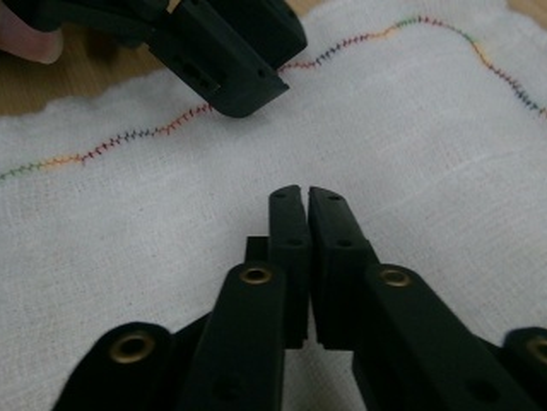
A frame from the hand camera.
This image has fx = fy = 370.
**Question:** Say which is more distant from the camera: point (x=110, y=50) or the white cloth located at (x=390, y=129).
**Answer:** Point (x=110, y=50).

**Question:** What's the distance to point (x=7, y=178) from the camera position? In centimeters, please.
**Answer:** 12.7 centimeters.

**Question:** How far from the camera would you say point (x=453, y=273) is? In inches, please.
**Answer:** 4.2 inches.

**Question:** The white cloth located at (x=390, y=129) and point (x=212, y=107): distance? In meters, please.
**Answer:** 0.065 meters.

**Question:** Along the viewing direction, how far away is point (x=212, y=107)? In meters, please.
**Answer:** 0.138 meters.

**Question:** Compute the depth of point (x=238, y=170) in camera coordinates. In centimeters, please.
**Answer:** 12.8 centimeters.

